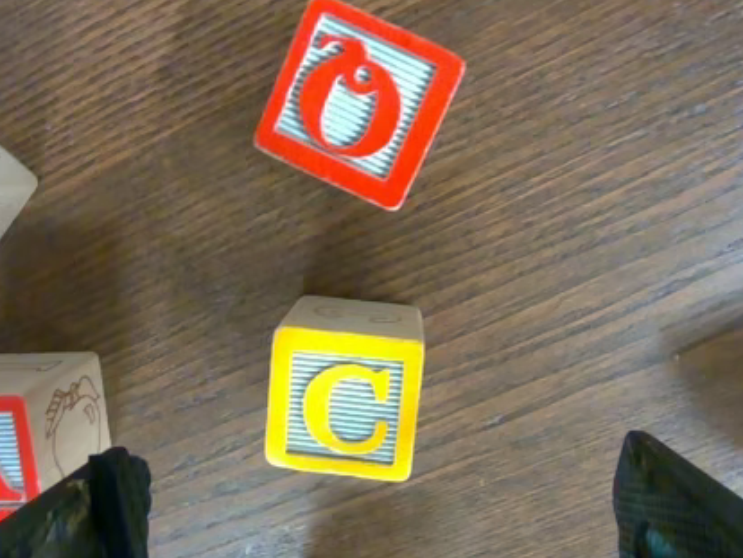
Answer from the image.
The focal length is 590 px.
narrower than 2 centimetres, the red numeral cube at (x=367, y=81)? Format: JSON
=> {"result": false}
